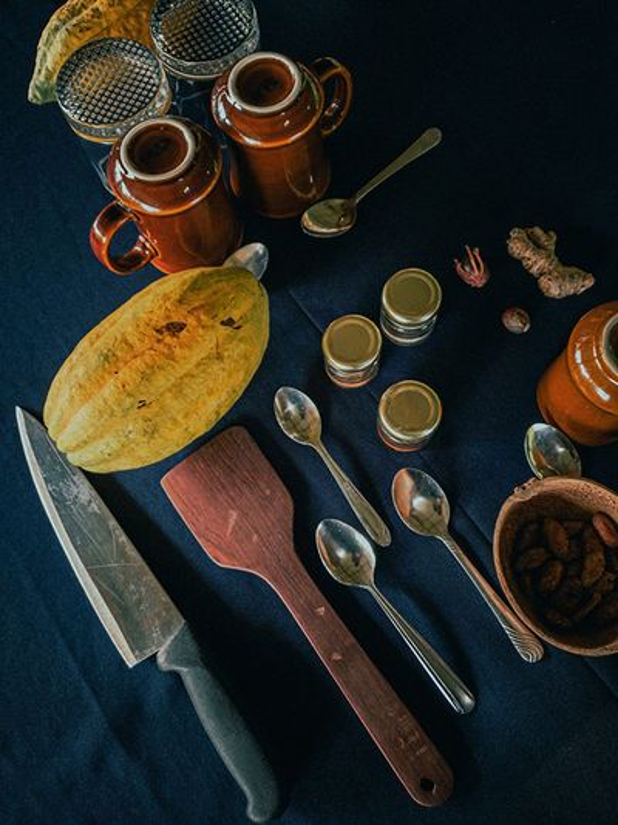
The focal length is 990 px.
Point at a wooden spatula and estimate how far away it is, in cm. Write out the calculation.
Pixel: (269, 553)
Edges: (198, 451), (442, 801)
Apparent span = √((442 − 198)² + (801 − 451)²) = 427 px
Actual span ≈ 28.5 cm
Distance from the camera = focal length × actual span ÷ apparent span = 990 × 28.5 ÷ 427 = 66.1 cm
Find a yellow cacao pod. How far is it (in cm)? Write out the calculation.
Pixel: (159, 370)
Edges: (62, 450), (260, 285)
Apparent span = √((260 − 62)² + (450 − 285)²) = 258 px
Actual span ≈ 15.8 cm
Distance from the camera = focal length × actual span ÷ apparent span = 990 × 15.8 ÷ 258 = 60.6 cm
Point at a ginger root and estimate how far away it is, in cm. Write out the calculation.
Pixel: (547, 263)
Edges: (512, 230), (580, 292)
Apparent span = √((580 − 512)² + (292 − 230)²) = 92 px
Actual span ≈ 6.3 cm
Distance from the camera = focal length × actual span ÷ apparent span = 990 × 6.3 ÷ 92 = 67.8 cm
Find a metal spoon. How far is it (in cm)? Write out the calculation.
Pixel: (434, 522)
Edges: (399, 471), (538, 660)
Apparent span = √((538 − 399)² + (660 − 471)²) = 235 px
Actual span ≈ 15.6 cm
Distance from the camera = focal length × actual span ÷ apparent span = 990 × 15.6 ÷ 235 = 65.7 cm
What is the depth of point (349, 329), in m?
0.670
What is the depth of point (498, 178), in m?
0.729
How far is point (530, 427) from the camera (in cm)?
67.1
